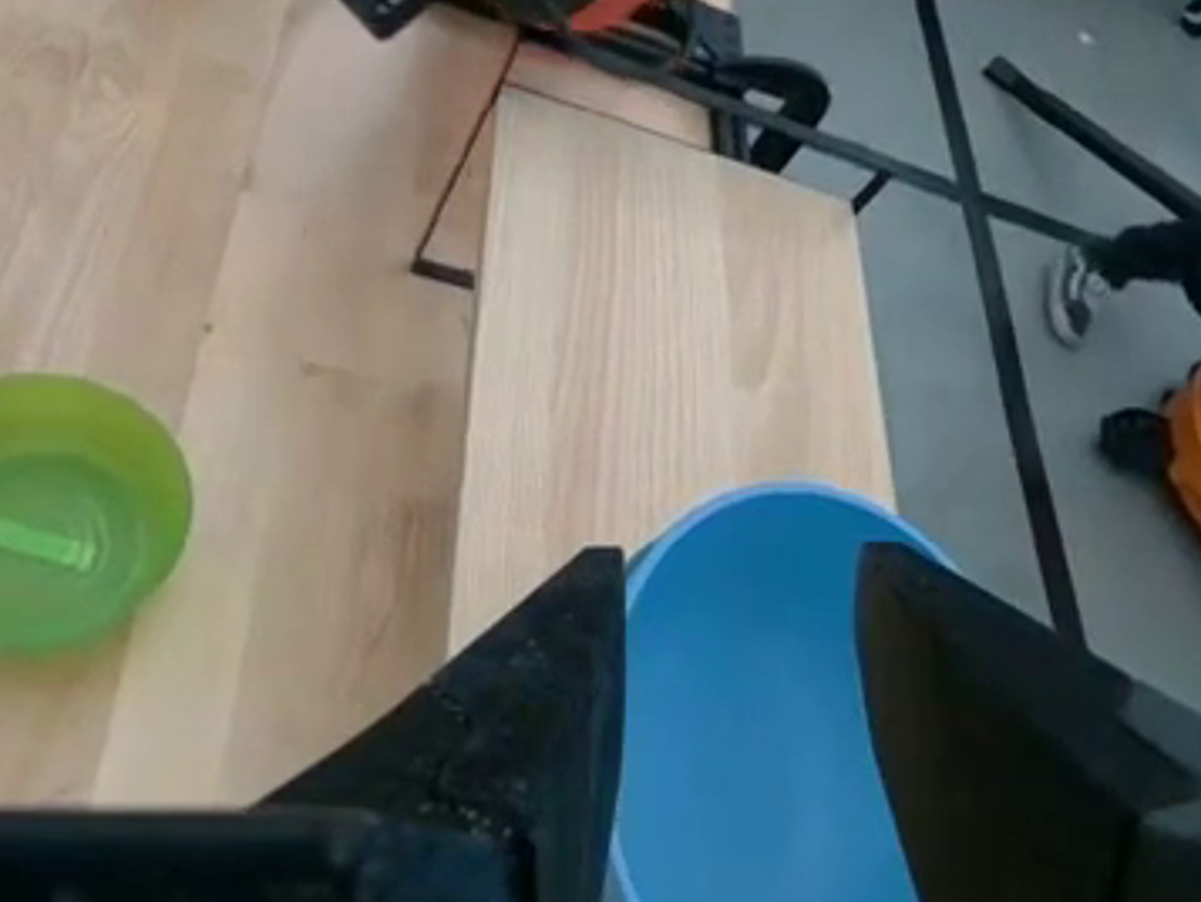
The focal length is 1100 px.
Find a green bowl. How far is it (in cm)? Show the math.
Position in the image: (25, 506)
Edges: (25, 375), (25, 651)
Size in pixels = 651 - 375 = 276 px
Real size ≈ 11.3 cm
Distance = focal length · real size / size in pixels = 1100 · 11.3 / 276 = 45.0 cm
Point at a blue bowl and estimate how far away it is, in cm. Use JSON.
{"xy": [755, 893], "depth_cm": 31.8}
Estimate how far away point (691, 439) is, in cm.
45.2
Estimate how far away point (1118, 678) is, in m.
0.074
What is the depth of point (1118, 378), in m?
2.332
